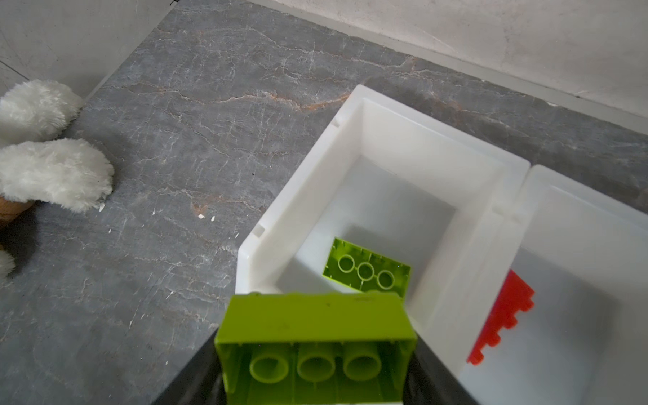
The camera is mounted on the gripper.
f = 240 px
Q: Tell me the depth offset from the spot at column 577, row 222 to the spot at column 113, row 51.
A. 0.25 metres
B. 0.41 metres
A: A
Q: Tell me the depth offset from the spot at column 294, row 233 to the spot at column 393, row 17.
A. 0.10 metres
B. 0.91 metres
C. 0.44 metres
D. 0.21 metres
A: A
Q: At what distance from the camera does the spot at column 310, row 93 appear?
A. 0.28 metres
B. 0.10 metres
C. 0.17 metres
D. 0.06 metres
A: A
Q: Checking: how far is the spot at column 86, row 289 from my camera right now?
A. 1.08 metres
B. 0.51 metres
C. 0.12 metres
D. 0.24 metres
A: D
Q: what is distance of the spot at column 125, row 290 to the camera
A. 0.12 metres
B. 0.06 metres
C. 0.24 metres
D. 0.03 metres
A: C
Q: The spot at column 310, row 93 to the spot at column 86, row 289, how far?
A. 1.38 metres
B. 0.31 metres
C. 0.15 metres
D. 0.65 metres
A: B
